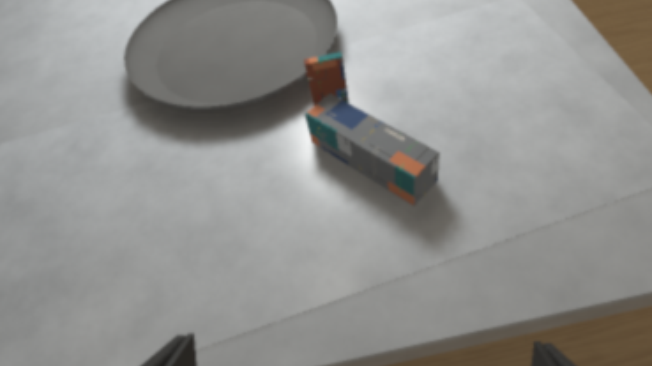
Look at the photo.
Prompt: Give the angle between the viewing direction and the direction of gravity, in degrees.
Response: 38

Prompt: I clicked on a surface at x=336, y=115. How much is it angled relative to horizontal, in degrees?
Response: 0

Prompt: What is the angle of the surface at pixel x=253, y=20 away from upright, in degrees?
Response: 90

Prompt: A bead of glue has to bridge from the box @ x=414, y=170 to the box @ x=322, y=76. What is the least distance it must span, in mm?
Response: 9

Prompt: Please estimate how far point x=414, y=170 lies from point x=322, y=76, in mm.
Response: 135

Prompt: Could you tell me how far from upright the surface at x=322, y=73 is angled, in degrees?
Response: 0

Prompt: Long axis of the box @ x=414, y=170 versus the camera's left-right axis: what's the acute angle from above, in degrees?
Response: 43

